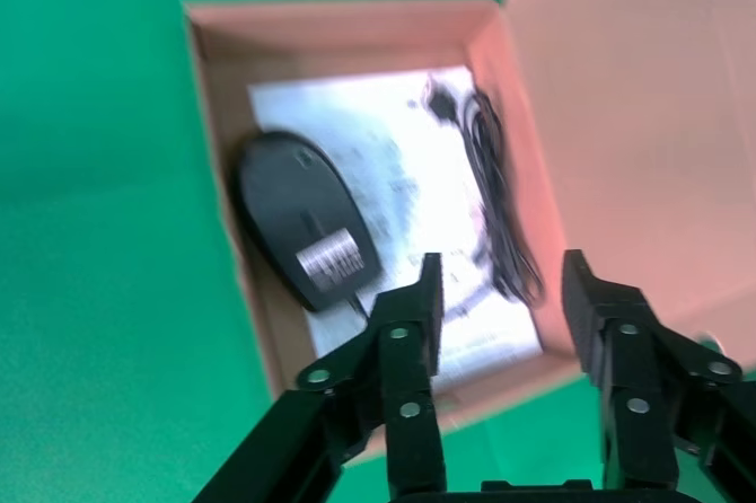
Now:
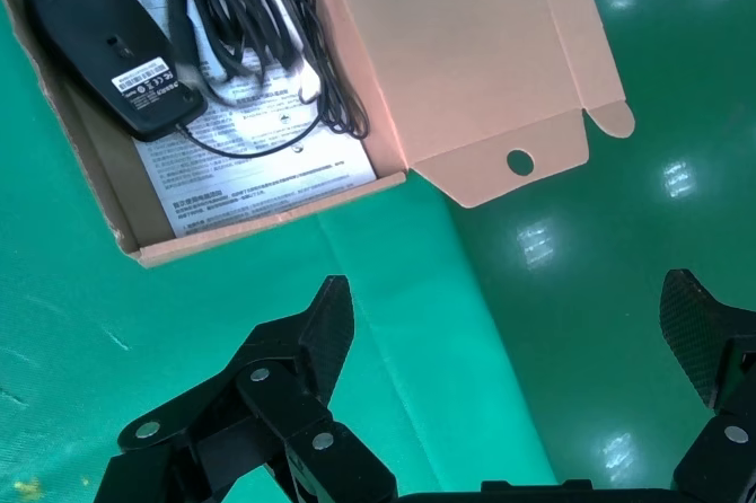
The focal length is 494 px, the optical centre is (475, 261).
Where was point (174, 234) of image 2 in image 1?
hidden
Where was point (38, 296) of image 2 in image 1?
[194, 480]
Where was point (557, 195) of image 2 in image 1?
hidden
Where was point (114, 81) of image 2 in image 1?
[298, 256]
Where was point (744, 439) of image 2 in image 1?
on the gripper
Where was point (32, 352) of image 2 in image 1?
out of view
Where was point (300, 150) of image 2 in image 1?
[465, 313]
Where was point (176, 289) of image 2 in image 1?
hidden
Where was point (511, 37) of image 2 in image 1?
[709, 207]
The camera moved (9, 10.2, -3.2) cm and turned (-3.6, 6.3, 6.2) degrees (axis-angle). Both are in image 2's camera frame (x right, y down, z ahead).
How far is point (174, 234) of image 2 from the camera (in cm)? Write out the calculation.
Same point in image 1: hidden, so can't triangulate
Estimated depth ≈ 32.4 cm
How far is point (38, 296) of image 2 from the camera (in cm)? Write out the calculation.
Same point in image 1: (194, 480)
Lens distortion: small
With the camera's turn undone = (194, 480) rotated by (3.6, -6.3, -6.2) degrees = (152, 490)
Parallax in y = 490 - 296 = 194 px
Pixels from centre = 490 - 261 = 229 px
Depth = (focal length * move down - pixels from centre * move ahead) / parallax = (494 * 10.2 - 229 * (-3.2)) / 194 = (5038.8 - (-732.8)) / 194 = 5771.6 / 194 = 29.8 cm
